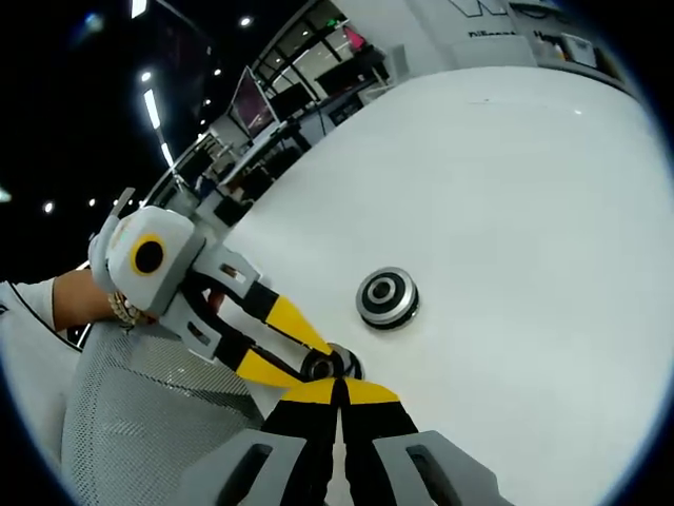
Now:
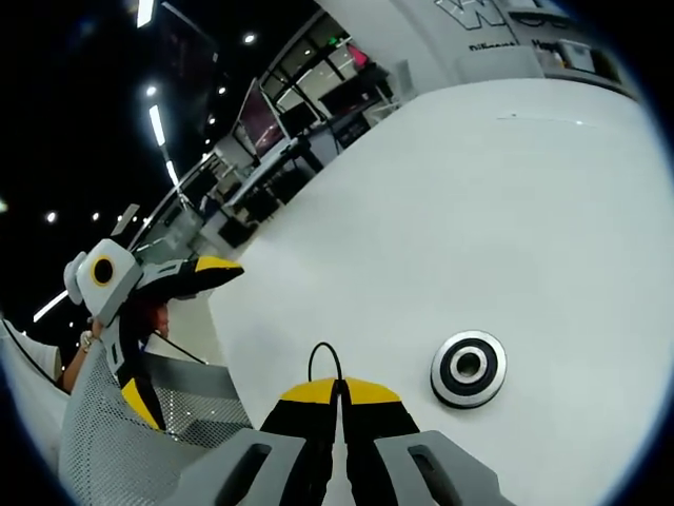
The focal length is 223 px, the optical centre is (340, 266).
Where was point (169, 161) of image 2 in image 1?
[164, 144]
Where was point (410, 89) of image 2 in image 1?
[405, 71]
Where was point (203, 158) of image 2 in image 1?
[198, 139]
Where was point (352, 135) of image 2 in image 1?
[346, 115]
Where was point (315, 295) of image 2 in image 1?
[291, 253]
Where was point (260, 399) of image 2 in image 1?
hidden
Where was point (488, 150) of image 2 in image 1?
[452, 131]
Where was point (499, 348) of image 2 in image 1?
[413, 280]
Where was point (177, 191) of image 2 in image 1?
[172, 172]
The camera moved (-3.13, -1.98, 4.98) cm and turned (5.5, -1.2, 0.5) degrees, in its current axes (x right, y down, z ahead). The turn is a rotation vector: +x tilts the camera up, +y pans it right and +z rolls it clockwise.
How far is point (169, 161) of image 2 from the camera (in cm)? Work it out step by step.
Match in image 1: (164, 144)
Lens distortion: too large to triangulate
Depth by eye ≈ 319.3 cm
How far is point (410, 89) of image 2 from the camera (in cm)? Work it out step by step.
Match in image 1: (405, 71)
Lens distortion: too large to triangulate
Depth by eye ≈ 147.0 cm
